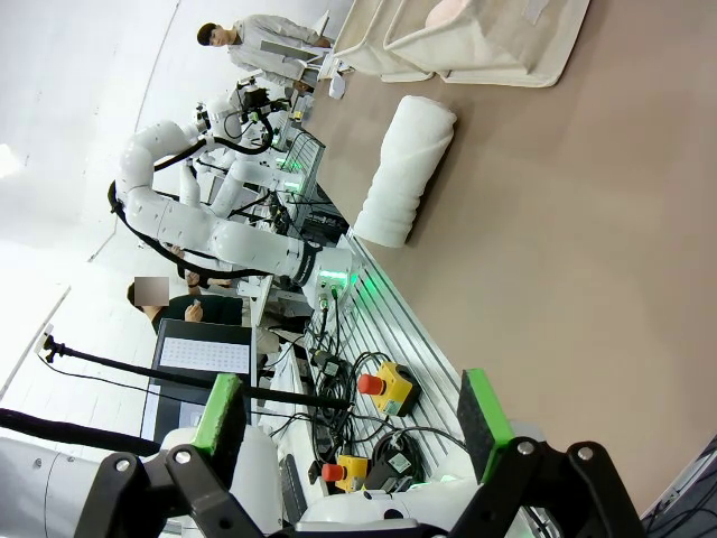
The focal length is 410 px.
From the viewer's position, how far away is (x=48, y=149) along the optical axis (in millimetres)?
3860

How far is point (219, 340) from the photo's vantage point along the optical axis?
1.44m

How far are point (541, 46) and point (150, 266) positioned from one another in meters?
5.58

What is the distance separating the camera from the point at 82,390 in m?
2.91

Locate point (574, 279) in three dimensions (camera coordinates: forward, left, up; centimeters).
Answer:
(30.8, -18.1, -0.3)

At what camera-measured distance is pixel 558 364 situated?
0.990 feet

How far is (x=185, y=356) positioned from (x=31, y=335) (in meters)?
3.19

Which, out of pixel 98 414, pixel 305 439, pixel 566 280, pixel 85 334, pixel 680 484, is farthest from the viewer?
pixel 85 334

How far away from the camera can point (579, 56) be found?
333 millimetres

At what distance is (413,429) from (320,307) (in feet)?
1.83

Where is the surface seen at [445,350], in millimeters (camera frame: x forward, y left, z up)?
(449, -98, -84)

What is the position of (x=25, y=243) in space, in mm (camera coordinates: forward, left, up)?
(4191, 4604, 451)

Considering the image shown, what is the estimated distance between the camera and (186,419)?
1.15 metres

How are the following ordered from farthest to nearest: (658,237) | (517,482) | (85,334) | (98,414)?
(85,334) > (98,414) > (658,237) > (517,482)

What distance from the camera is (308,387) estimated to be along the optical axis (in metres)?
1.25

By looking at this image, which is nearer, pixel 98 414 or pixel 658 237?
pixel 658 237

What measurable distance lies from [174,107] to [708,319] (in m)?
5.02

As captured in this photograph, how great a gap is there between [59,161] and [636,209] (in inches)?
222.47

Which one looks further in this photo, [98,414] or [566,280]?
[98,414]

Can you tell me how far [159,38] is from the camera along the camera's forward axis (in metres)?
3.65

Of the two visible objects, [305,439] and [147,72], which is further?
[147,72]

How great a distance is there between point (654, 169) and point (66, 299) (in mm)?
5020

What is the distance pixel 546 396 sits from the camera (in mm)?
305
